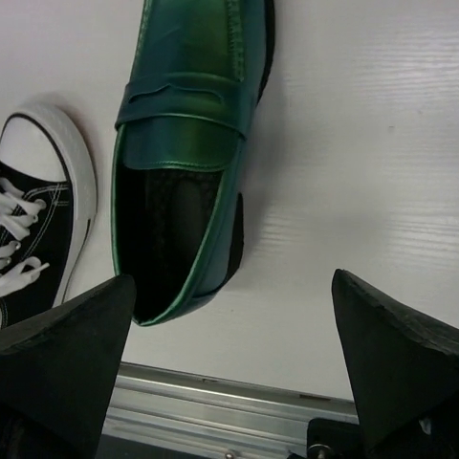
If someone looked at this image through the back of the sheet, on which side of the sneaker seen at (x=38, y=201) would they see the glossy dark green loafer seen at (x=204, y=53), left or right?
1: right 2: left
2
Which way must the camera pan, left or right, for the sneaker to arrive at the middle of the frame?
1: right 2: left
2
